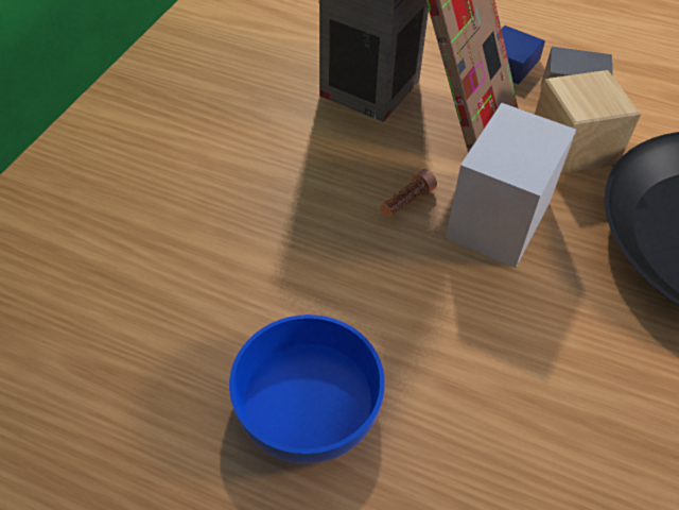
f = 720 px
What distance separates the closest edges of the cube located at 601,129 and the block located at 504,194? 0.027 m
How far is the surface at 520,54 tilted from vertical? 90°
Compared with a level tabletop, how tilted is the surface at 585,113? 0°
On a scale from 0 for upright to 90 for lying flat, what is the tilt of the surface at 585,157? 0°
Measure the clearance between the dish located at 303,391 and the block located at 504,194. 0.102 m
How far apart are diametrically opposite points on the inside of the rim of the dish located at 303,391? 0.074 m
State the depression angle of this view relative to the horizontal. 51°
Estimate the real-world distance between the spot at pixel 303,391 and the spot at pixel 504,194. 0.155 m
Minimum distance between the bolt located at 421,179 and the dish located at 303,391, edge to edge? 0.096 m
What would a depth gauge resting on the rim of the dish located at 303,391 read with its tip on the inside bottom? 0.021 m
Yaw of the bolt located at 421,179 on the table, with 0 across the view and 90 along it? 44°
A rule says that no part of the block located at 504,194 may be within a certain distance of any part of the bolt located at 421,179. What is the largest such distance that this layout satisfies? 0.021 m
